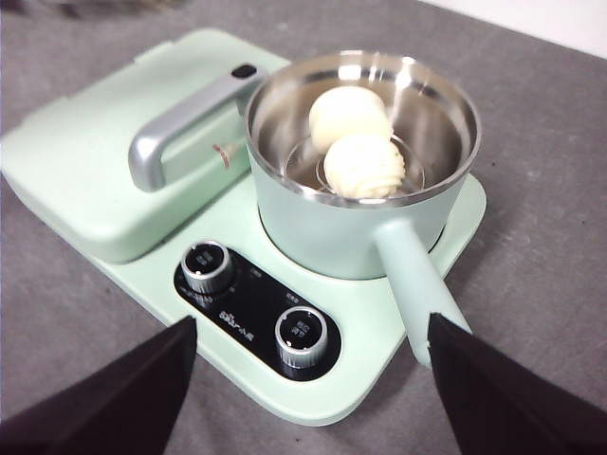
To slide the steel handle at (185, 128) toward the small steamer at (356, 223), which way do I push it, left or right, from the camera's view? right
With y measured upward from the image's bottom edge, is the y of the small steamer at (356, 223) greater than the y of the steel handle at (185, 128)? no
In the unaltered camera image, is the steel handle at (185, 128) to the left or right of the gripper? left
